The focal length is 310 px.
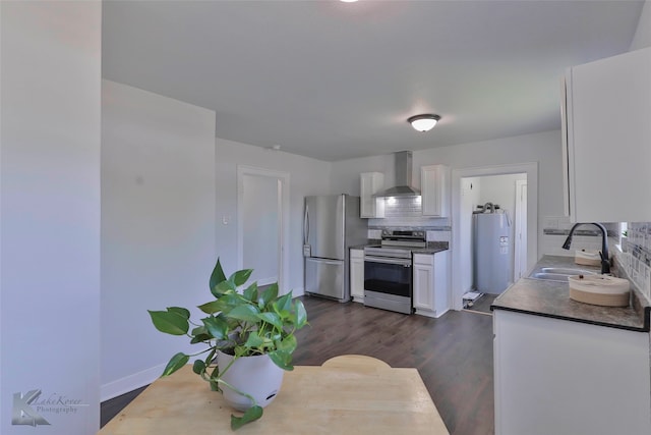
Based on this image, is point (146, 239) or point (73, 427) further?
point (146, 239)

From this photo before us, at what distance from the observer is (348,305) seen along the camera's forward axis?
185 inches

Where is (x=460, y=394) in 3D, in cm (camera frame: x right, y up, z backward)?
(101, -133, -232)

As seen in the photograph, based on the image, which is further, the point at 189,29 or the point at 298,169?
the point at 298,169

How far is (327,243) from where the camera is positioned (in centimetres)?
489

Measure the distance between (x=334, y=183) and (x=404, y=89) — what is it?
331 centimetres

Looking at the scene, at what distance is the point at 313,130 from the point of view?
3.62 m

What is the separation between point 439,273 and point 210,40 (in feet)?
12.2

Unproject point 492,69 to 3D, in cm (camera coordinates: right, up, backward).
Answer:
(115, 101, -212)

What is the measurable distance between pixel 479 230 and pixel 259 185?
4.16 meters

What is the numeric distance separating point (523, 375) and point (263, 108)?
2.71 metres

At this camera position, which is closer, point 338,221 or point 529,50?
point 529,50

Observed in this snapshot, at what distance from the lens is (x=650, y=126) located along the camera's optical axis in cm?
114

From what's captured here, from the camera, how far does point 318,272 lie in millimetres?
5000

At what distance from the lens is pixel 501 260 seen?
5215 mm

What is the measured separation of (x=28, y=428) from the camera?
1064mm

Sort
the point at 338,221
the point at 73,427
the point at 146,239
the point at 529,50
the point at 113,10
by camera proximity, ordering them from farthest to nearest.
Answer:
1. the point at 338,221
2. the point at 146,239
3. the point at 529,50
4. the point at 113,10
5. the point at 73,427

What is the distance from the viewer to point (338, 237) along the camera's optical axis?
15.8 feet

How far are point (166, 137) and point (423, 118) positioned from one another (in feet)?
7.72

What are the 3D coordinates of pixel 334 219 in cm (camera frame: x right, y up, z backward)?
(14, -3, -484)

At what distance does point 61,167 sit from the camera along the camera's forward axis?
1183mm

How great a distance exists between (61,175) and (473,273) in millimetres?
5654

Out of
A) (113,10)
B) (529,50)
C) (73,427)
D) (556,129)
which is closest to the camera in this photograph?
(73,427)
